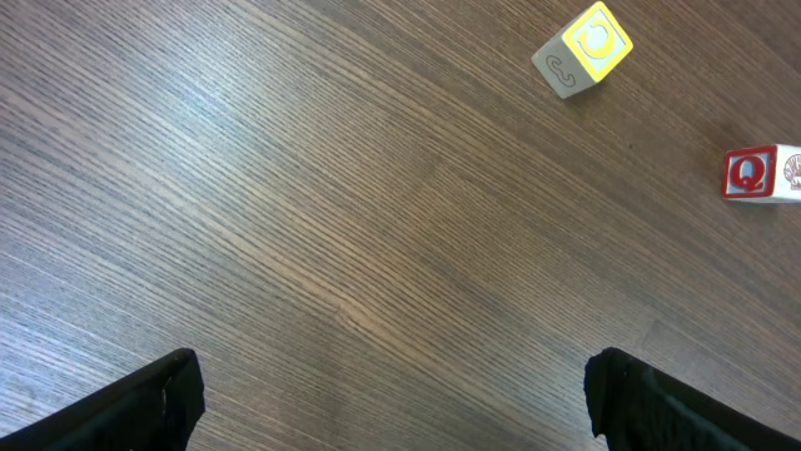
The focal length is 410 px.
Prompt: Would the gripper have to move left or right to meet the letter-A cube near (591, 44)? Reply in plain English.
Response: Looks like right.

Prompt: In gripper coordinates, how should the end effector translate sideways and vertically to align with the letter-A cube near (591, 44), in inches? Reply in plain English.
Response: To center the letter-A cube near (591, 44) on the tool axis, the gripper moves 3.7 inches to the right and 2.6 inches up.

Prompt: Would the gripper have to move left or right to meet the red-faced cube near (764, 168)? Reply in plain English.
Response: Looks like right.

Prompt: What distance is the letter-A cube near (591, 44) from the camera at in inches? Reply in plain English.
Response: The camera is 7.8 inches from the letter-A cube near (591, 44).

